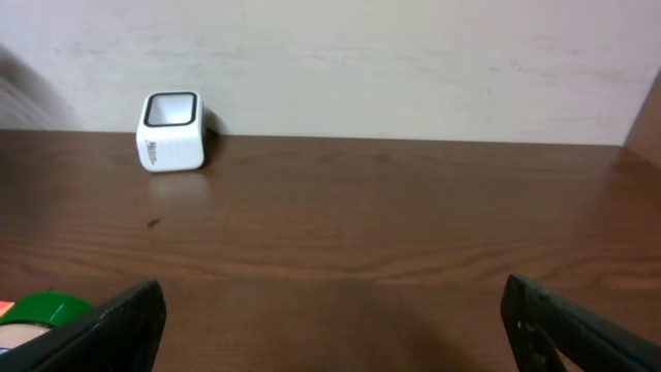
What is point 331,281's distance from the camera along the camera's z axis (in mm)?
317

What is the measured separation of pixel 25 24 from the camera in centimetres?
52.7

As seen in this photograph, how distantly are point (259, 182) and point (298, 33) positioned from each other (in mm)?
248

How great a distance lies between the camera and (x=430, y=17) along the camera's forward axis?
1.685ft

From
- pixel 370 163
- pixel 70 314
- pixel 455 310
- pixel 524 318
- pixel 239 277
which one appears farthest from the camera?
pixel 370 163

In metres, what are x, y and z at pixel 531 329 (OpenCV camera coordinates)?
(0.050, 0.035, 0.081)

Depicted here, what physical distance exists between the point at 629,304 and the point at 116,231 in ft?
1.71

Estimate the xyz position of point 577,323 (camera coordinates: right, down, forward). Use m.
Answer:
(0.050, 0.028, 0.066)

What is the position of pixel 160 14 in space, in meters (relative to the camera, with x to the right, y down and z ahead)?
(-0.260, -0.264, 0.518)

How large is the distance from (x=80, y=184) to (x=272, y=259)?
0.32 meters

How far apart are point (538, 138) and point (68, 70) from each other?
2.748 ft

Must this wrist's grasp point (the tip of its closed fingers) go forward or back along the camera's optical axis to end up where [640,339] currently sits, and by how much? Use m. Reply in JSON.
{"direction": "back", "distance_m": 0.035}

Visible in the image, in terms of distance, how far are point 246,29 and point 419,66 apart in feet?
0.94

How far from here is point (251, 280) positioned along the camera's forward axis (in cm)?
31.7

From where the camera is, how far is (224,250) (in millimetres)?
352

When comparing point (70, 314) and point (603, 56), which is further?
point (603, 56)

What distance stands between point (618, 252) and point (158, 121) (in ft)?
1.99

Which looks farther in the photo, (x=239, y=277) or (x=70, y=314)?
(x=239, y=277)

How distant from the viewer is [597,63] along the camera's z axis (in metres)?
0.55

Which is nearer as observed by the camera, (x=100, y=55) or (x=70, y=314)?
(x=70, y=314)

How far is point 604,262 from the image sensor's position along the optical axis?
34.7 cm

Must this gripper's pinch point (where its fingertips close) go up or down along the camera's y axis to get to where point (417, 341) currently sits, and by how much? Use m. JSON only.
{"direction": "down", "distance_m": 0.090}

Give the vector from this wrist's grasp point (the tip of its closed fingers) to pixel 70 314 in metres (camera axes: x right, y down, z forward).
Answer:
(-0.164, 0.048, 0.117)

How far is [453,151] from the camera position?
0.57 m

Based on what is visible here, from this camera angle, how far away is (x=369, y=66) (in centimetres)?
55.4

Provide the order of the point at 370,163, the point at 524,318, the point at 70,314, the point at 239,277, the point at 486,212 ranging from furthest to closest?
1. the point at 370,163
2. the point at 486,212
3. the point at 239,277
4. the point at 70,314
5. the point at 524,318

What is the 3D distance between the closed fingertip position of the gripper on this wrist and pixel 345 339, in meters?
0.19
